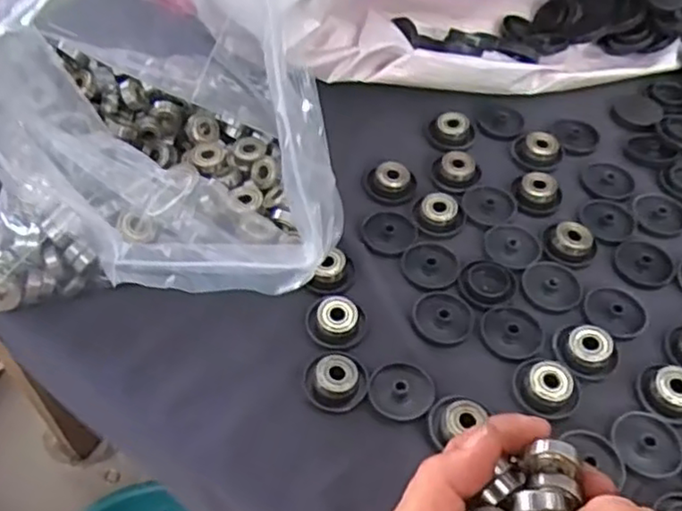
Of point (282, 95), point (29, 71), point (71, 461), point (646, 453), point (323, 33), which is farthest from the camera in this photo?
point (71, 461)

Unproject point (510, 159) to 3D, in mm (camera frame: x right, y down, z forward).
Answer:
(115, -65, 473)

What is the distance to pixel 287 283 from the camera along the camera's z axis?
1.137 ft

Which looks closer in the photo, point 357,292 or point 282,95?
point 282,95

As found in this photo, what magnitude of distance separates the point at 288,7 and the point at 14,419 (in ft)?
2.232

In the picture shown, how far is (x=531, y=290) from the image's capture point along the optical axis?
1.330 feet

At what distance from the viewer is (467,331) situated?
0.387 metres

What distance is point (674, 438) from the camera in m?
0.351

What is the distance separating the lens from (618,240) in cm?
43.1

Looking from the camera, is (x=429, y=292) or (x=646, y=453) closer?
(x=646, y=453)

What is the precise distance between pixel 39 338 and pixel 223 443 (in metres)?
0.126

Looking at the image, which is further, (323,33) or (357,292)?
(323,33)

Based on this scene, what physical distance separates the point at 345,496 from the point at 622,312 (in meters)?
0.189

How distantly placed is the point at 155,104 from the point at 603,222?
0.297 m

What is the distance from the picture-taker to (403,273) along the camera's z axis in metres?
0.410

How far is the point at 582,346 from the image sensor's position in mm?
376

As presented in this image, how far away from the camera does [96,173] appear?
1.211 feet

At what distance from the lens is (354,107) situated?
46.8 cm

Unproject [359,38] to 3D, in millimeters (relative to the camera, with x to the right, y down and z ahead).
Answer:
(12, -146, 463)

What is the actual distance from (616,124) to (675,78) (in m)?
0.071

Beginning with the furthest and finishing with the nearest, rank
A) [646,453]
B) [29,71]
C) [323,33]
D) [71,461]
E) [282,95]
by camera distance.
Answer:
[71,461] → [323,33] → [29,71] → [646,453] → [282,95]

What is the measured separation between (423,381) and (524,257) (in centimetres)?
10.9

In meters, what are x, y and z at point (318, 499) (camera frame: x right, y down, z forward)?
(-0.011, 0.117, 0.329)
